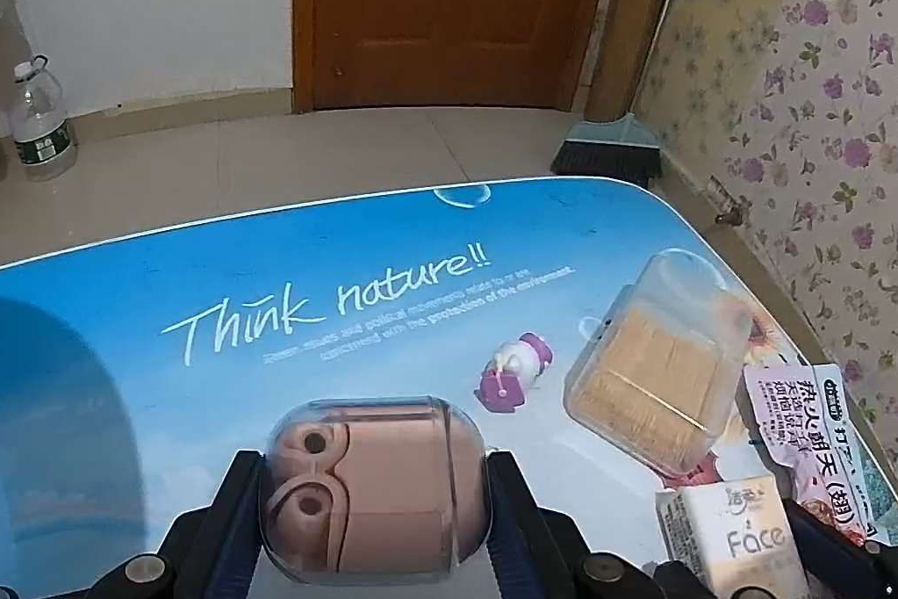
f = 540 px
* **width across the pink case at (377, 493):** 4 centimetres
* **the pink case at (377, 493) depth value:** 10 centimetres
